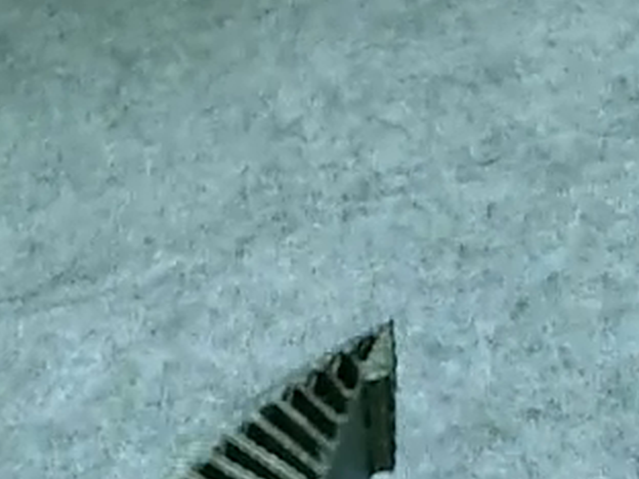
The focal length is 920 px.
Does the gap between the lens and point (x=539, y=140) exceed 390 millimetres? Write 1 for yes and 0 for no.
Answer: 0
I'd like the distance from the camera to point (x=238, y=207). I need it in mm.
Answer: Estimated at 259 millimetres.
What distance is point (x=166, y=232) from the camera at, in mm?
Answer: 264 millimetres.
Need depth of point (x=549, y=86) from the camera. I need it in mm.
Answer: Its depth is about 241 millimetres.
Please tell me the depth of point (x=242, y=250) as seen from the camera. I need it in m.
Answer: 0.253 metres or so.
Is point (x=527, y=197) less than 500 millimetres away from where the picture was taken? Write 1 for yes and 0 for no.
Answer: 1
